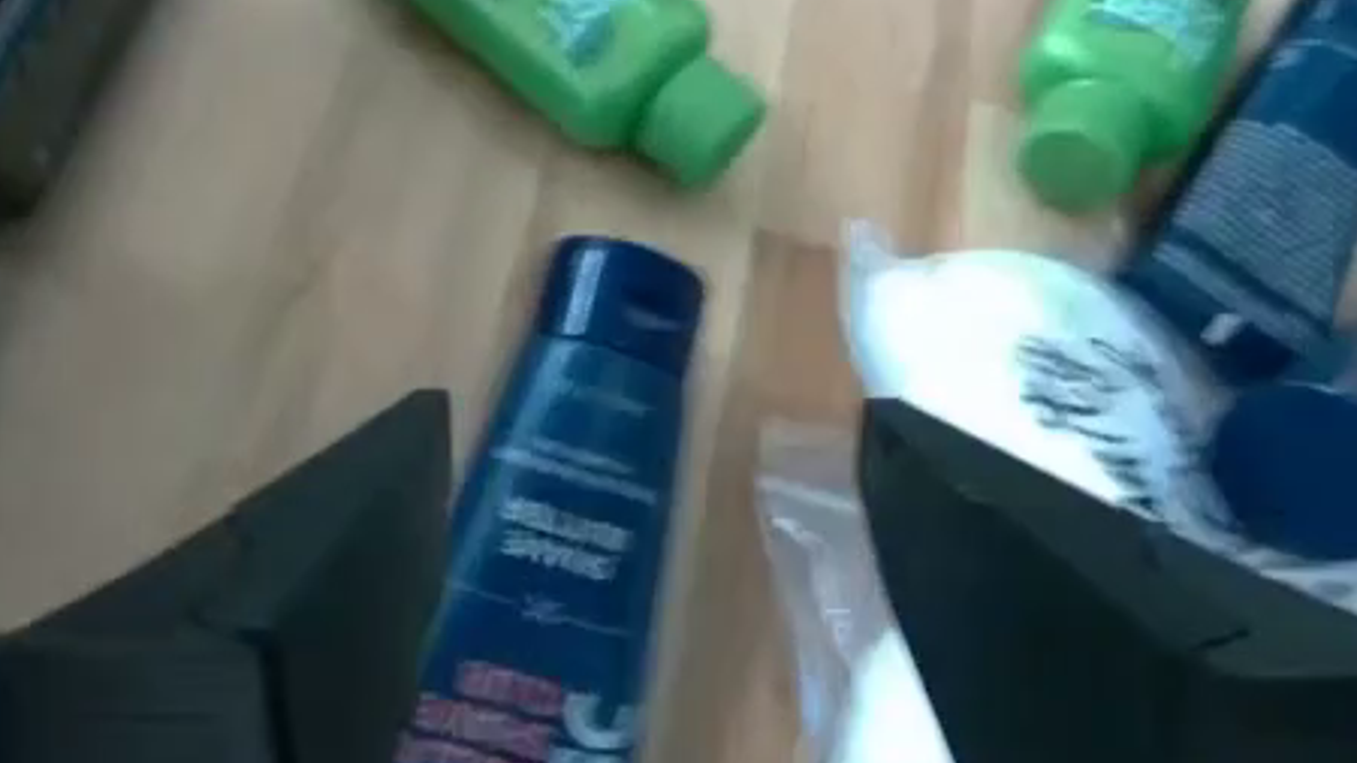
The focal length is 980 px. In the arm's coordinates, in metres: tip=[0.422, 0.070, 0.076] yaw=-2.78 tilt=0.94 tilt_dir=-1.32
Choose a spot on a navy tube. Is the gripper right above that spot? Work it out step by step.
Navy tube: at (562, 526)
Going straight down, the gripper lands at: (593, 571)
Gap right in the picture ≈ -0.005 m
Gap up in the picture ≈ 0.006 m
Picture right, in the arm's axes = (cos(yaw), sin(yaw)) = (cos(-2.78), sin(-2.78)) = (-0.935, -0.354)
Picture up, in the arm's axes = (-sin(yaw), cos(yaw)) = (0.354, -0.935)
Move = gap right × picture right + gap up × picture up = -0.005 × (-0.935, -0.354) + 0.006 × (0.354, -0.935) = (0.007, -0.004) m
Target = tip + move = (0.422, 0.070) + (0.007, -0.004) = (0.429, 0.066) m
Distance to move = √(0.007² + (-0.004)²) = 0.008 m
Lined up (within 0.02 m)? 0.008 < 0.02, so yes
